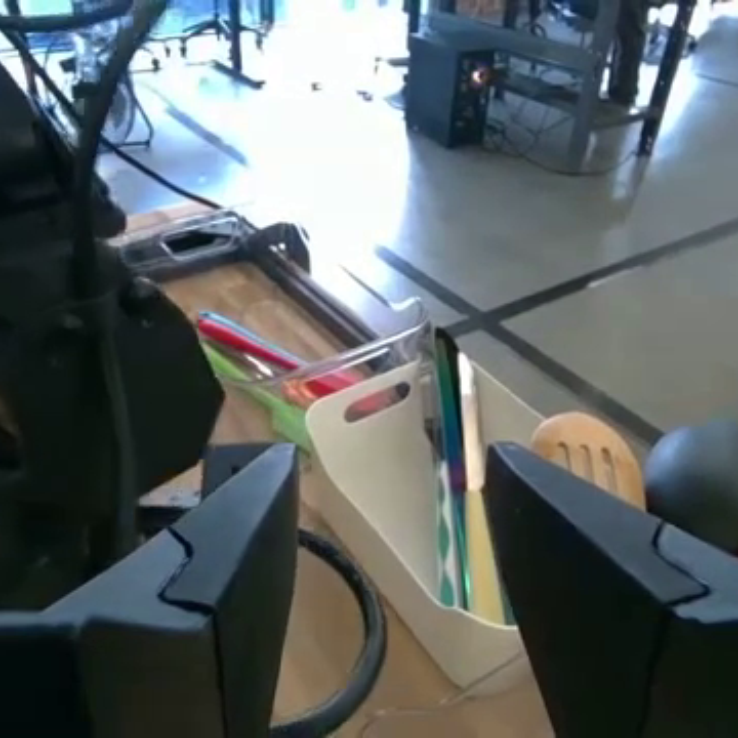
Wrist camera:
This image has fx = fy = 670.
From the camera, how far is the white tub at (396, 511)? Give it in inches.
18.1
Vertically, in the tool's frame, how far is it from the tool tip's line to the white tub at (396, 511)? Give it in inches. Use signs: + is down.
+7.9
